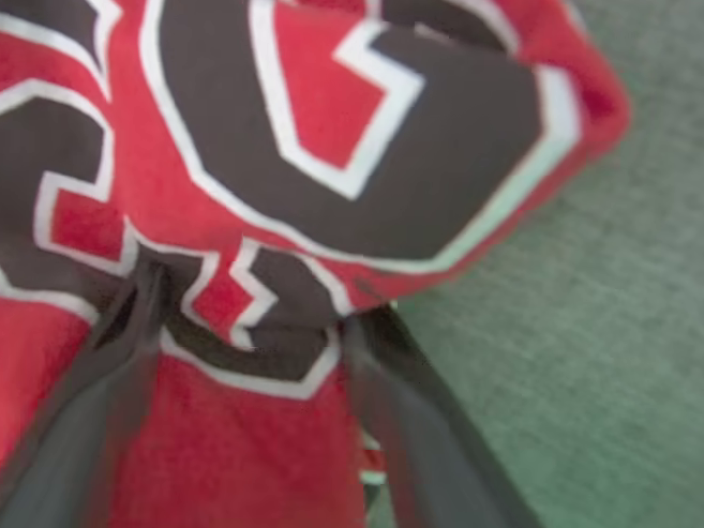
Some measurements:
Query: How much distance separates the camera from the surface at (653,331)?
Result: I'd say 8.7 centimetres.
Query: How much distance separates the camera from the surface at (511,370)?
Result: I'd say 9.1 centimetres.
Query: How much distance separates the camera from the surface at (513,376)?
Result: I'd say 9.1 centimetres.
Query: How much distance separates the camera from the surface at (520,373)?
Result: I'd say 9.1 centimetres.
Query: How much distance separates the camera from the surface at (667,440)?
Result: I'd say 9.0 centimetres.
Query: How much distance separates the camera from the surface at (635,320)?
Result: I'd say 8.7 centimetres.
